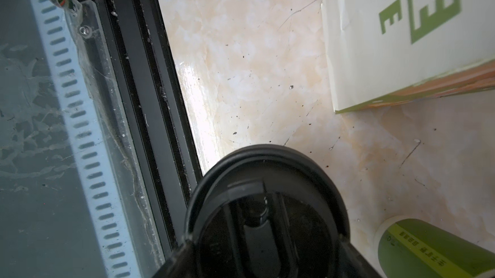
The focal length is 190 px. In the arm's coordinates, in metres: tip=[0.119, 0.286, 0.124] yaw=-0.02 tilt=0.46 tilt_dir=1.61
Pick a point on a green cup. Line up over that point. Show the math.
Green cup: pixel (436, 269)
Spot straight below the gripper: (265, 185)
Gap right in the image ≈ 0.119 m
Gap up in the image ≈ -0.035 m
Image right, in the arm's axes = (cos(yaw), sin(yaw)) = (cos(-0.02), sin(-0.02)) = (1.000, -0.020)
Image up, in the arm's axes = (-sin(yaw), cos(yaw)) = (0.020, 1.000)
Move = gap right · image right + gap up · image up = 0.119 · (1.000, -0.020) + (-0.035) · (0.020, 1.000) = (0.118, -0.037) m
Target = tip + move = (0.119, 0.286) + (0.118, -0.037) = (0.237, 0.249) m
Distance to move = √(0.118² + (-0.037)²) = 0.124 m
Lined up to begin with (within 0.02 m)? 0.124 ≥ 0.02, so no
